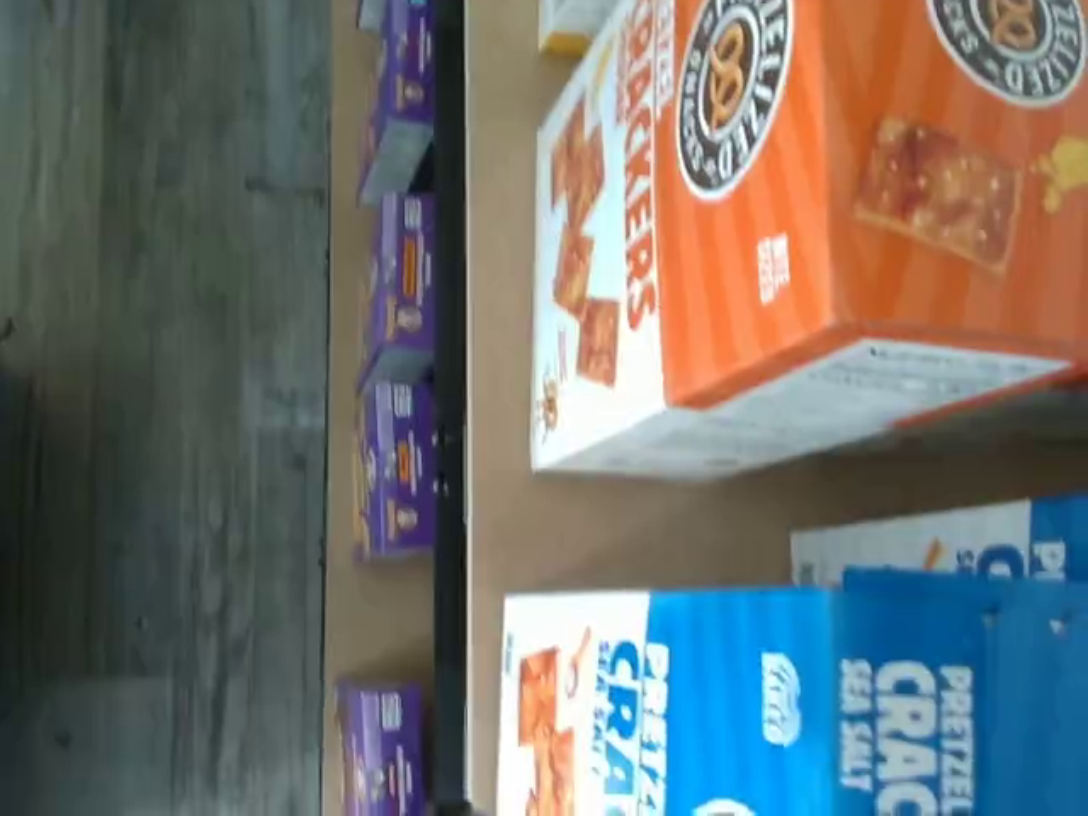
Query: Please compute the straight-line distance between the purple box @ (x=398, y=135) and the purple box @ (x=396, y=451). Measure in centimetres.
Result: 29.4
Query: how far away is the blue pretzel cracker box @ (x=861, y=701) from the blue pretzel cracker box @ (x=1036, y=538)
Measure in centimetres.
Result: 14.0
